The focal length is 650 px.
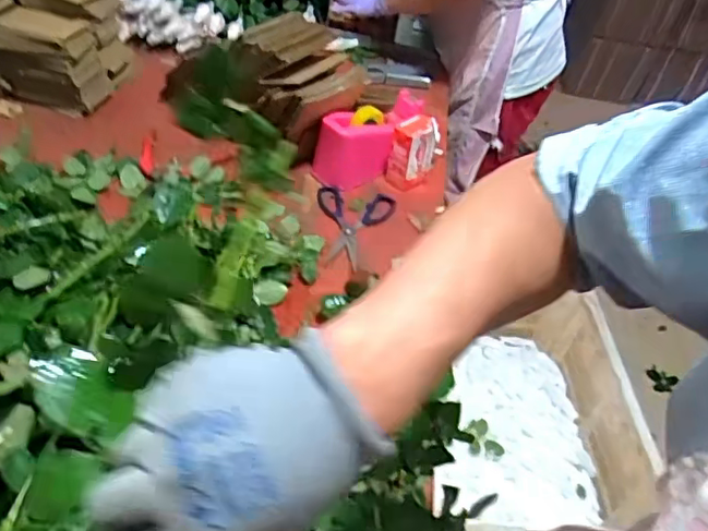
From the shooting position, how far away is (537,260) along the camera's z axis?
0.372 metres

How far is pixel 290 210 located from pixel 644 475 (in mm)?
895

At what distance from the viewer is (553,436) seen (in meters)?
1.523

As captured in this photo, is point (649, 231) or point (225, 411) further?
point (649, 231)

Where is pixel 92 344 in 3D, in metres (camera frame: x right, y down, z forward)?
(-0.247, 0.073, 0.616)

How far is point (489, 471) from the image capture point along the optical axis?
1.432 metres

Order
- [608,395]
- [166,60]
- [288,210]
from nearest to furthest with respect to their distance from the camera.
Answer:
[288,210]
[166,60]
[608,395]

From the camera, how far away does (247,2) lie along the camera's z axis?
1.431m

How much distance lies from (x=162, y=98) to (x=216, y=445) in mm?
1049

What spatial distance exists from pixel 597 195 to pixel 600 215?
0.42 inches

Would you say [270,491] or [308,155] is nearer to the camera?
[270,491]

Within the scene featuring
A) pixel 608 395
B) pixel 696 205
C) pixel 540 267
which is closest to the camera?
pixel 696 205

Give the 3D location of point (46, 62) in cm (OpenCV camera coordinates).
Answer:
(-51.2, -33.9, 105.8)

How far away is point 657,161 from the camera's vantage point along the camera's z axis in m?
0.327

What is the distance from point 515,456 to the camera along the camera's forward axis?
1.467 metres

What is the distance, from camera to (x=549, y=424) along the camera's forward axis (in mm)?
1543

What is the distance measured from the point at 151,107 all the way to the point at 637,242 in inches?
40.28

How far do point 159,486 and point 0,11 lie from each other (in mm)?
1060

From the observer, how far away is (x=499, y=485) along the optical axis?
1.406 meters

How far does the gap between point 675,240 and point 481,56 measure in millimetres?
1105

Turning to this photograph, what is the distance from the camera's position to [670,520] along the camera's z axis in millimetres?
280

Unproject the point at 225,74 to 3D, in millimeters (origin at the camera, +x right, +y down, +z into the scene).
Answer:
(-203, -301, 1001)

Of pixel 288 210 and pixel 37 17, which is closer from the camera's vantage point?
pixel 288 210
